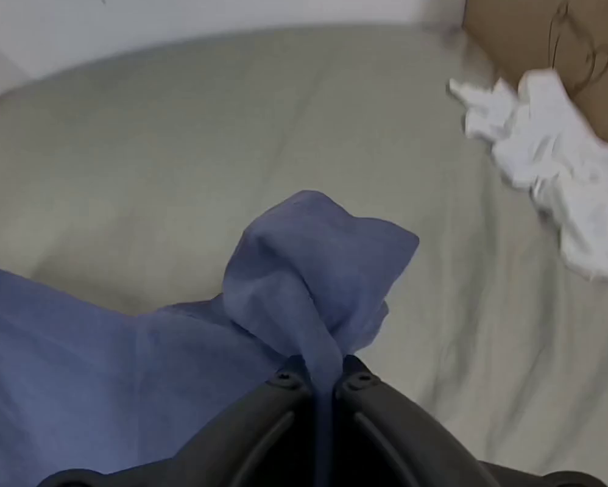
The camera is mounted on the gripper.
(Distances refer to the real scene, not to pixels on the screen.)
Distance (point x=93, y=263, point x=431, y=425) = 33.6 cm
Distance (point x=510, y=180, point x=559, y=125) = 10.2 cm
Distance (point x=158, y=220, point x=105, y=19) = 76.7 cm
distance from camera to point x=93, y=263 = 30.6 cm
